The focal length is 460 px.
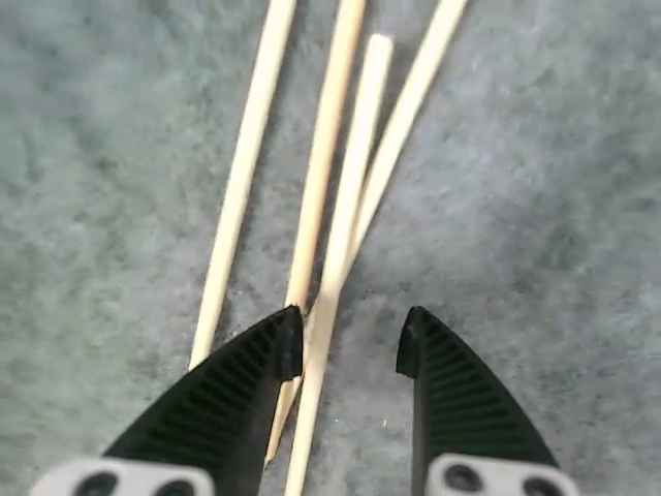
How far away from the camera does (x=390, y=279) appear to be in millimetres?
136

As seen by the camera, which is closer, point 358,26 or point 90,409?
point 358,26

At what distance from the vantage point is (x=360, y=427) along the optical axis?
152 millimetres

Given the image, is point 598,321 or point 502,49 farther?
point 598,321

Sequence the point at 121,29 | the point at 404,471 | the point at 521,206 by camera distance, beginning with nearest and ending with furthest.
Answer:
the point at 121,29 < the point at 521,206 < the point at 404,471

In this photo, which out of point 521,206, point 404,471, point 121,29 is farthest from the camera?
point 404,471

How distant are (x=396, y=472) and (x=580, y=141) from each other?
0.390 feet

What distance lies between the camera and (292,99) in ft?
0.390

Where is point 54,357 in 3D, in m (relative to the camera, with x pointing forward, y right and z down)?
(0.137, -0.084, 0.032)

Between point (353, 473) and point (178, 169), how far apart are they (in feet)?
0.369

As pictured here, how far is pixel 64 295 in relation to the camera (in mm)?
131

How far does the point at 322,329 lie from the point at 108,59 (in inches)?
3.50

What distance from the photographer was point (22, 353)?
0.446ft

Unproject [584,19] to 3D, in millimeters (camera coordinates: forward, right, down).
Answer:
(117, 61, -58)

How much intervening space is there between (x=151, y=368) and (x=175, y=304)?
0.023 metres

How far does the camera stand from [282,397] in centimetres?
14.4

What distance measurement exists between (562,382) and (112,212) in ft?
0.476

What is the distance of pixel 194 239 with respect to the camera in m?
0.129

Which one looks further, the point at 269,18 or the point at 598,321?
the point at 598,321

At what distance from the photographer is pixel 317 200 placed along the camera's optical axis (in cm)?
12.4

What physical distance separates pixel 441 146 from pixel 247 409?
81 mm

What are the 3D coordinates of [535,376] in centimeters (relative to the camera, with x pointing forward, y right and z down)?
(15.0, 6.2, 4.1)

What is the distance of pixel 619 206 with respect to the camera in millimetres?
134
